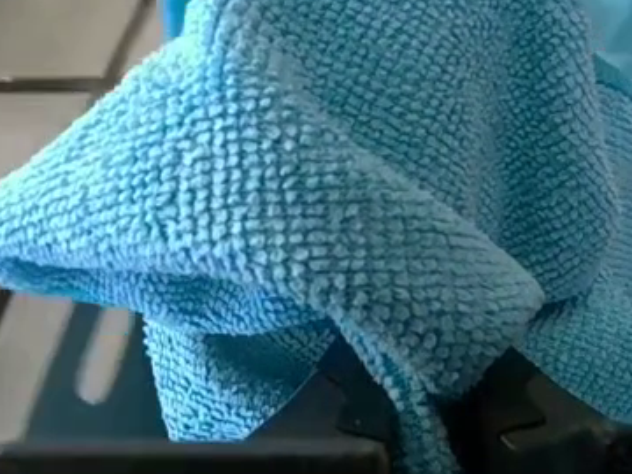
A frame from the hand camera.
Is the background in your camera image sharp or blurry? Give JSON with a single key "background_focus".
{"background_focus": "blurry"}
Which is nearer to us in this shot, pixel (596, 181) or pixel (371, 201)?
Pixel (371, 201)
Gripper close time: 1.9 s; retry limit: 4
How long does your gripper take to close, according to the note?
The note gives a gripper close time of 1.9 s.
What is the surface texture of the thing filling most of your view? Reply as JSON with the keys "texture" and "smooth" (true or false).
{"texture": "rows of small raised loops or nubs", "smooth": false}
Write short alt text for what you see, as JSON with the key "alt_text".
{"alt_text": "Close-up of a crumpled light blue towel at a dark gripper, with a blurred background"}
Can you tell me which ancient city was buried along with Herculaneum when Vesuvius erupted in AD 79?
Pompeii was buried along with Herculaneum in that eruption.
What's the depth to the light blue towel @ (336, 174)?
3.1 inches
